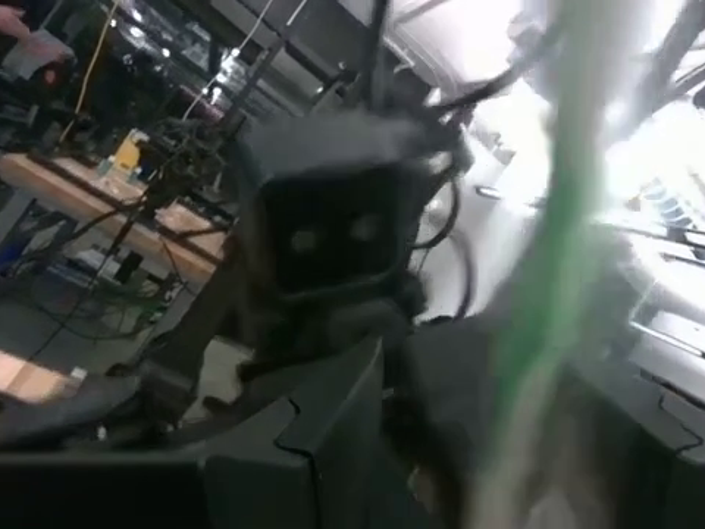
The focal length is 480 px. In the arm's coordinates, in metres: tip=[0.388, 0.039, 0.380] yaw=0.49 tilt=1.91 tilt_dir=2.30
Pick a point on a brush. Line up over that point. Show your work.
Brush: at (550, 279)
Going straight down, the gripper lands at: (386, 474)
Gap right in the image ≈ -0.001 m
Gap up in the image ≈ -0.047 m, ignoring height (the point only appears above the landing spot because of the viewpoint)
Image right, in the arm's axes = (cos(yaw), sin(yaw)) = (cos(0.49), sin(0.49)) = (0.882, 0.471)
Image up, in the arm's axes = (-sin(yaw), cos(yaw)) = (-0.471, 0.882)
Move = gap right × image right + gap up × image up = -0.001 × (0.882, 0.471) + (-0.047) × (-0.471, 0.882) = (0.021, -0.042) m
New position = tip + move = (0.388, 0.039) + (0.021, -0.042) = (0.409, -0.003) m
Distance to move = √(0.021² + (-0.042)²) = 0.047 m
Lined up to begin with (within 0.02 m)? 0.047 ≥ 0.02, so no
